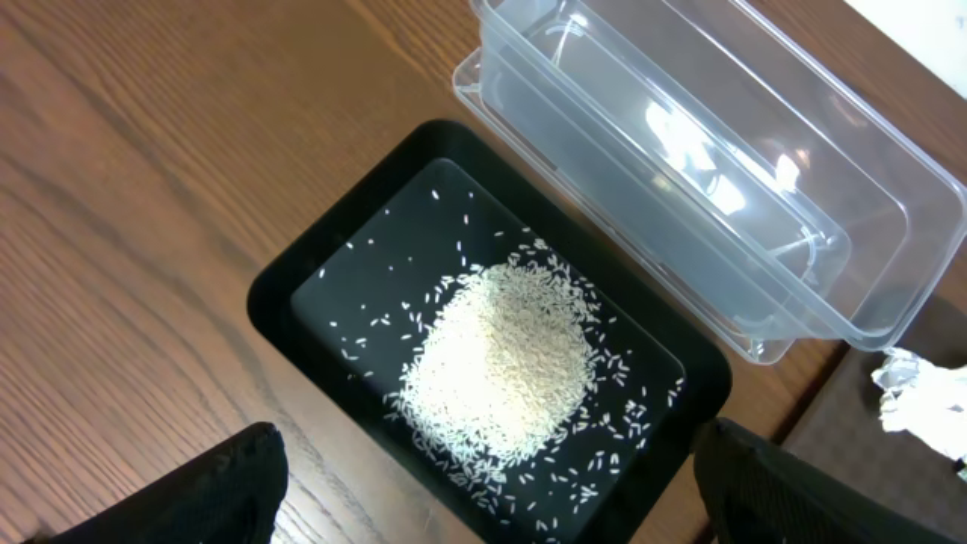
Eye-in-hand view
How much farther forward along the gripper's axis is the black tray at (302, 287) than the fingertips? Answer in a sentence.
Ignoring sideways offset, the black tray at (302, 287) is ahead of the fingertips along the approach axis by 22.4 cm.
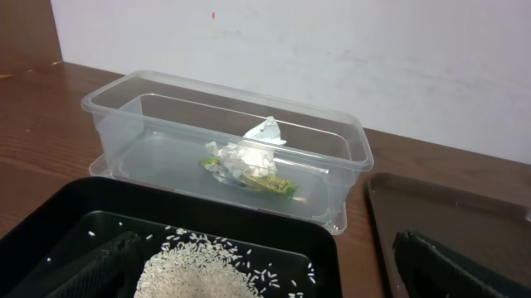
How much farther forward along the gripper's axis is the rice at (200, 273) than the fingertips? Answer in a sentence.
Ignoring sideways offset, the rice at (200, 273) is ahead of the fingertips along the approach axis by 10.2 cm.
